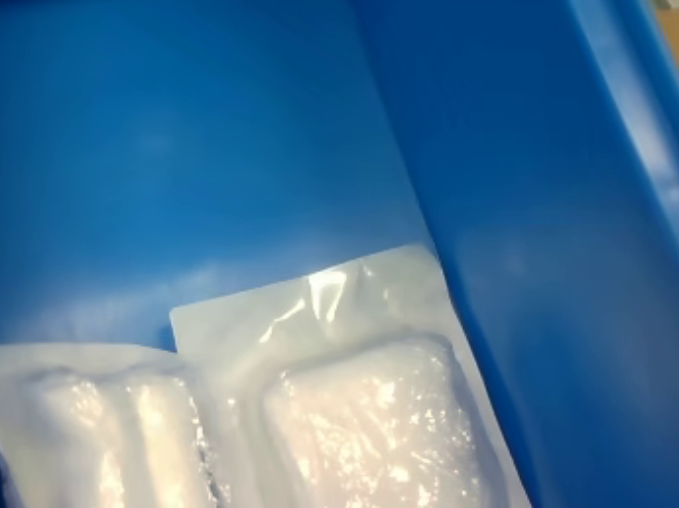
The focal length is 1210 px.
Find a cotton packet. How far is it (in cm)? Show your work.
Pixel: (345, 373)
Endpoints: (258, 478), (484, 391)
Apparent size = √((484 - 258)² + (478 - 391)²) = 242 px
Real size ≈ 5.8 cm
Depth = focal length · real size / apparent size = 1210 · 5.8 / 242 = 29.0 cm
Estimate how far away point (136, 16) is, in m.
0.354
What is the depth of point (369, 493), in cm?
26.8
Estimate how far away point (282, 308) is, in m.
0.306
